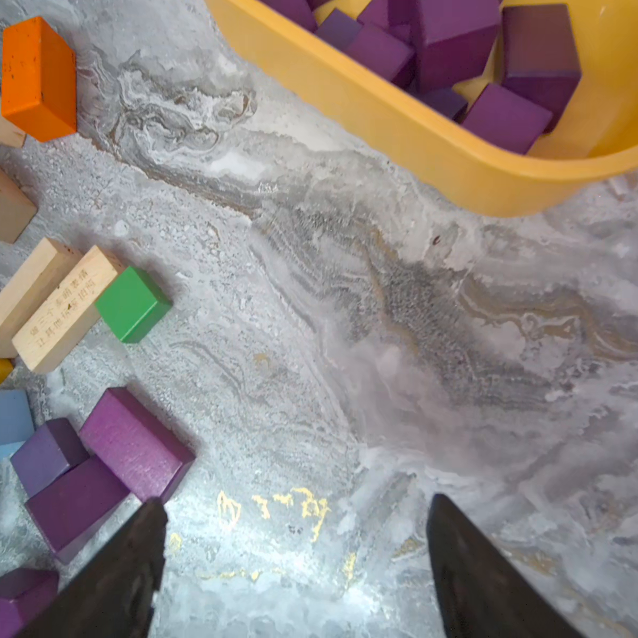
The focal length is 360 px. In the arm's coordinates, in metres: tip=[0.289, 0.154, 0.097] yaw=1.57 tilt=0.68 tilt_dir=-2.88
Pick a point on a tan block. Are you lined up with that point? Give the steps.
Tan block: pixel (64, 309)
Going straight down, the gripper lands at: (328, 456)
Offset right in the picture ≈ -0.151 m
Offset up in the picture ≈ 0.072 m
Picture right, in the arm's axes = (cos(yaw), sin(yaw)) = (cos(1.57), sin(1.57)) = (0.001, 1.000)
Picture up, in the arm's axes = (-sin(yaw), cos(yaw)) = (-1.000, 0.001)
Move = offset right × picture right + offset up × picture up = -0.151 × (0.001, 1.000) + 0.072 × (-1.000, 0.001) = (-0.072, -0.151) m
New position = tip + move = (0.289, 0.154) + (-0.072, -0.151) = (0.217, 0.003) m
Distance to move = √((-0.072)² + (-0.151)²) = 0.167 m
Lined up (within 0.02 m)? 0.167 ≥ 0.02, so no
